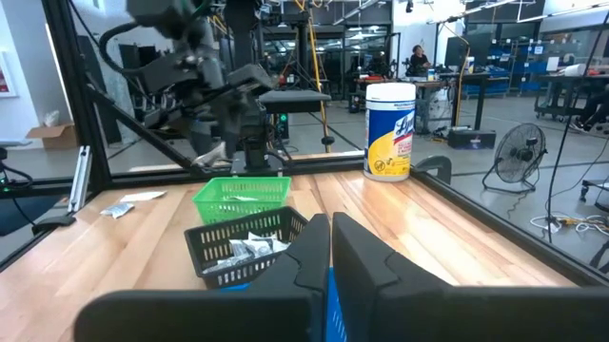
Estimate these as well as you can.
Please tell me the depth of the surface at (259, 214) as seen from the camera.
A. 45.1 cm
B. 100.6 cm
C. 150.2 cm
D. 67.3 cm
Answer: A
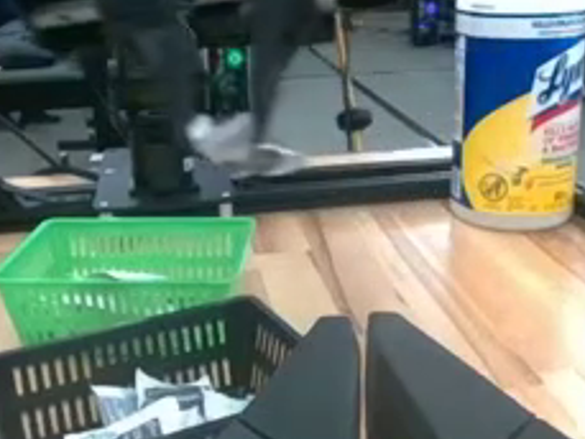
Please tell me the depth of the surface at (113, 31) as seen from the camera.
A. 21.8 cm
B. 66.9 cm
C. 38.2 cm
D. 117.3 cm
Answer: C
